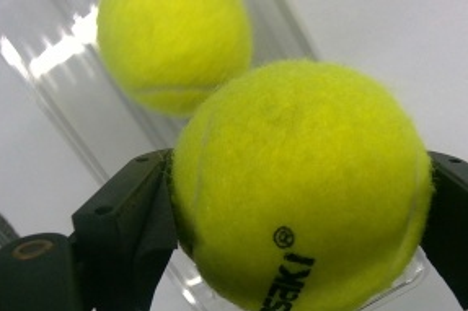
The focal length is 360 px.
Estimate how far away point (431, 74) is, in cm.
20.5
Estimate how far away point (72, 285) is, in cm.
6.2
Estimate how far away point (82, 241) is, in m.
0.073
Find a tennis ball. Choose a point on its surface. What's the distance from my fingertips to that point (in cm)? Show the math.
Where the fingertips would meet: pixel (294, 180), depth: about 10.8 cm
Tennis ball: pixel (173, 43), depth: about 13.8 cm
Forward = object depth - fingertip depth = 13.8 - 10.8 = 3.0 cm
Right of the fingertips: about -4.6 cm
Down from the fingertips: about -5.5 cm
Straight-line distance = sqrt(forward^2 + right^2 + down^2) = sqrt(3.0^2 + (-4.6)^2 + (-5.5)^2) = 7.8 cm
